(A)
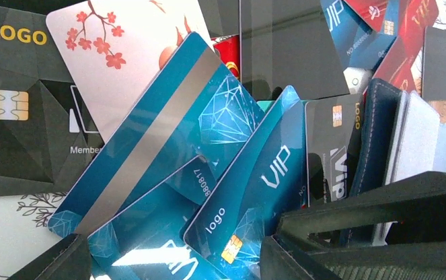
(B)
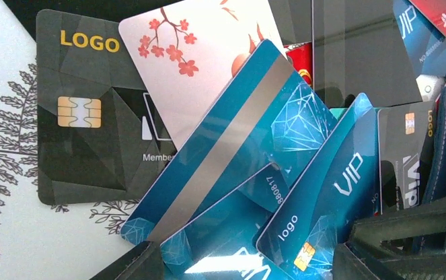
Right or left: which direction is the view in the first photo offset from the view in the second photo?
right
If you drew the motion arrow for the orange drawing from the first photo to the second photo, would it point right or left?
right
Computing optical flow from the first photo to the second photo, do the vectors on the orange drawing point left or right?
right
